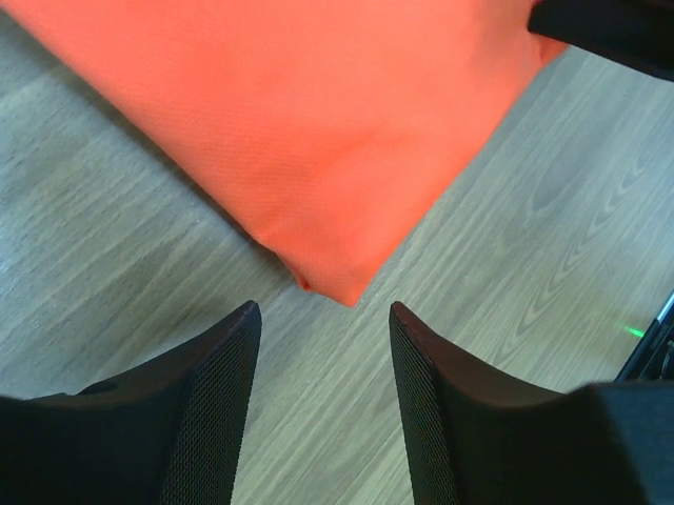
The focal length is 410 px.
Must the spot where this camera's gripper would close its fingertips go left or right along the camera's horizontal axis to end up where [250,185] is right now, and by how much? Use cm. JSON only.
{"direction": "left", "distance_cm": 2.4}

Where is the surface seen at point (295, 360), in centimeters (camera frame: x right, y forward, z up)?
(-2.0, 18.6, -4.6)

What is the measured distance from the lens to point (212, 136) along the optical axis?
5.10 inches

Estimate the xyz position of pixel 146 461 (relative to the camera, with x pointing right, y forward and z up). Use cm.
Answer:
(-2.9, 6.2, -3.1)

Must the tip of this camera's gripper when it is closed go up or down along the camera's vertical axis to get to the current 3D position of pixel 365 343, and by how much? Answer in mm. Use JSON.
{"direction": "down", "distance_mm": 24}

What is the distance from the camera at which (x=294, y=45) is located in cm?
13.8

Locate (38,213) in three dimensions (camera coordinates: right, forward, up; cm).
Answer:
(-9.0, 12.2, 1.3)

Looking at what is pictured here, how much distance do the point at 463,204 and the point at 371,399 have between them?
0.116m

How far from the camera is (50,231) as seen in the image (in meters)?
0.125

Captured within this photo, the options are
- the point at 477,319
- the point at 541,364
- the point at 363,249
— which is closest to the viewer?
the point at 363,249

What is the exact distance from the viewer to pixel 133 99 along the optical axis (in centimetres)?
11.6

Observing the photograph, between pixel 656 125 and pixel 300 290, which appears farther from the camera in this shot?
pixel 656 125

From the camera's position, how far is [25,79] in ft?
0.372

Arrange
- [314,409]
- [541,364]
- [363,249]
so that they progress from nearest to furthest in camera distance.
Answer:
1. [363,249]
2. [314,409]
3. [541,364]

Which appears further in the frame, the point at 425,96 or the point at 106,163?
the point at 425,96

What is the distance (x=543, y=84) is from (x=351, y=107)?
147mm

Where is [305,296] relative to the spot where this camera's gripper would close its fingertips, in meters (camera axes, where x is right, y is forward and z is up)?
(-0.008, 0.032, 0.002)

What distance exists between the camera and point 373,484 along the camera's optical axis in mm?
237

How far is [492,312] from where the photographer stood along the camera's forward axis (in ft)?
0.857

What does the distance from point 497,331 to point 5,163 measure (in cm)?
26.2

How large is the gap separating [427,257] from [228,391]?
140 millimetres

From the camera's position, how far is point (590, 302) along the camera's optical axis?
335 mm

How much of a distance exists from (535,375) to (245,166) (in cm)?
27.8

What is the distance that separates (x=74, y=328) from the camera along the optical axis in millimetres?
134

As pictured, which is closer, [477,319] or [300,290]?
[300,290]

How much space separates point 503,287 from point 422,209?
4.07 inches

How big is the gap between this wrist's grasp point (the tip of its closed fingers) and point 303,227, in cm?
3.2
